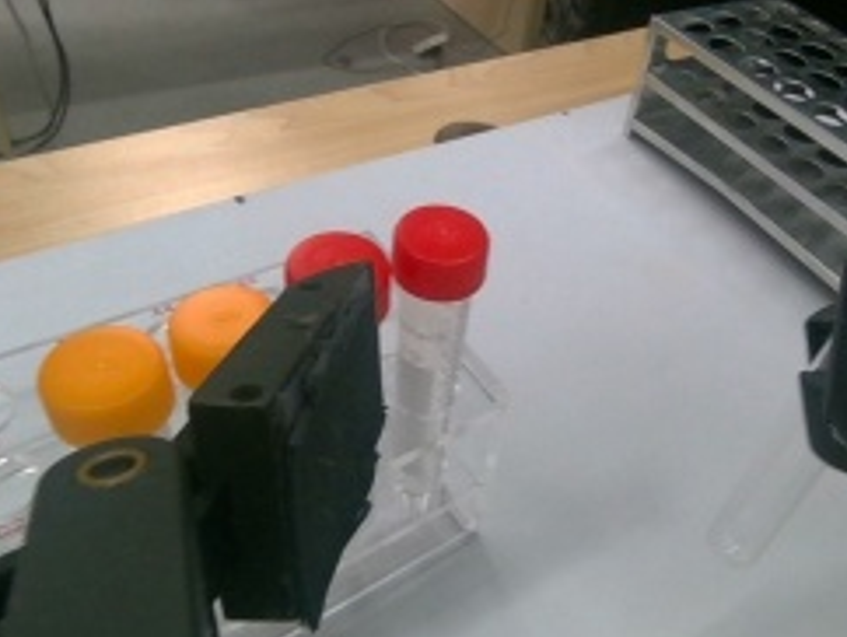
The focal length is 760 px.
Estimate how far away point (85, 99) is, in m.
1.572
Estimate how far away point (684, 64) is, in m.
0.433
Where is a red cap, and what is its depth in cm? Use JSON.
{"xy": [439, 232], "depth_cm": 16.4}
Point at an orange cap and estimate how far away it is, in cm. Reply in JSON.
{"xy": [103, 369], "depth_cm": 13.1}
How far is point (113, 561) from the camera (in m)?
0.057
